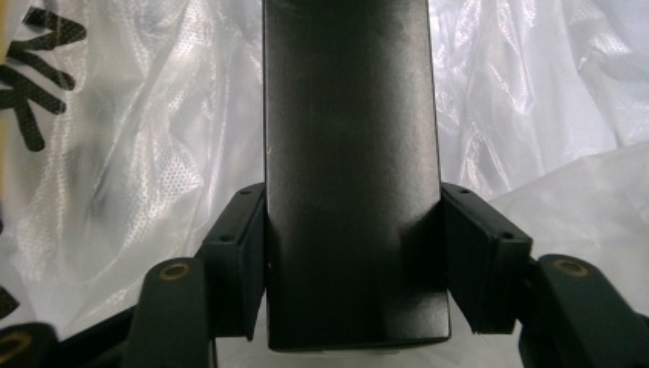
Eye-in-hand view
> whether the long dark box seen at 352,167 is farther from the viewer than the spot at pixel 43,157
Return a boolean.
False
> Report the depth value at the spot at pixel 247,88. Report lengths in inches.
About 5.2 in
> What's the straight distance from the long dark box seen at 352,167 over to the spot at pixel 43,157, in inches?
About 4.2 in
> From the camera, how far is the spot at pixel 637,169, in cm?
About 16.2 cm
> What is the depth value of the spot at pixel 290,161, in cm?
About 8.9 cm
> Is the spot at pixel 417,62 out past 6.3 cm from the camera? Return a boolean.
True
